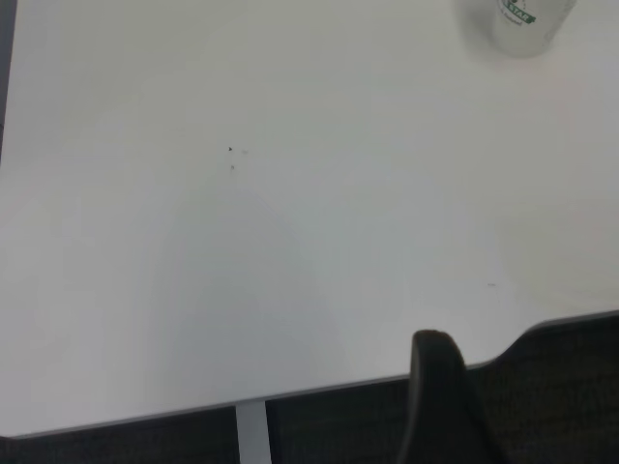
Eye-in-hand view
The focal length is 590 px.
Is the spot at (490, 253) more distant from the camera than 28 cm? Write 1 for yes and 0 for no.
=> 1
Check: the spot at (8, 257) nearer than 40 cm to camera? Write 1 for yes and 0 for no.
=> 0
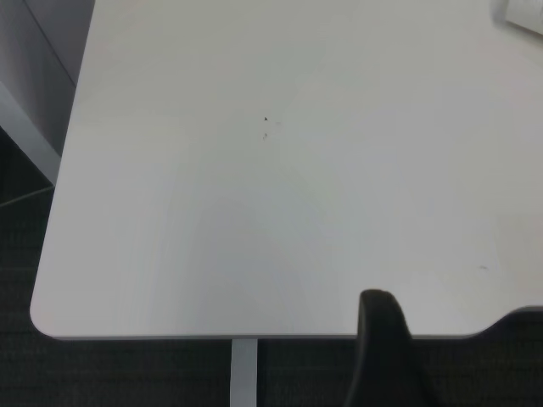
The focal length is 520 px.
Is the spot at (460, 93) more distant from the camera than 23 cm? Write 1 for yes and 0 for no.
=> 1
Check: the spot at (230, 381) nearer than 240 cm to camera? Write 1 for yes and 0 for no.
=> 1
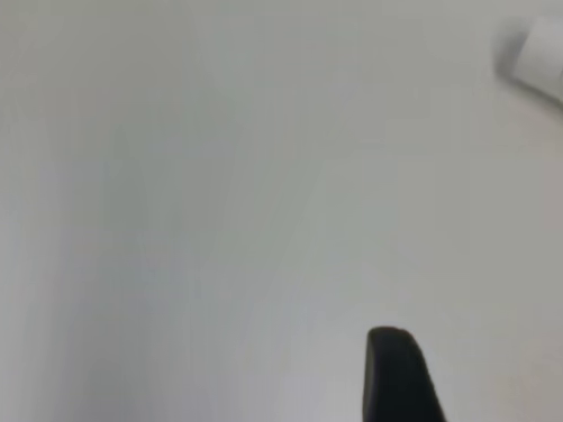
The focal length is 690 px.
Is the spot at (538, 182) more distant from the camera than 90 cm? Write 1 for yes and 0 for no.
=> 0
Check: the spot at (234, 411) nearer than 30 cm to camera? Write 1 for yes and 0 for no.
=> 0
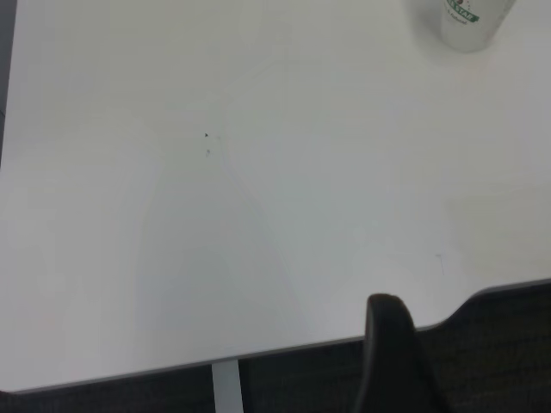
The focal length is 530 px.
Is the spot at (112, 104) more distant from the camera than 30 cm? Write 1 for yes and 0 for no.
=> 1
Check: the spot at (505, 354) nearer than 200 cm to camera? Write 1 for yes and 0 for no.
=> 1
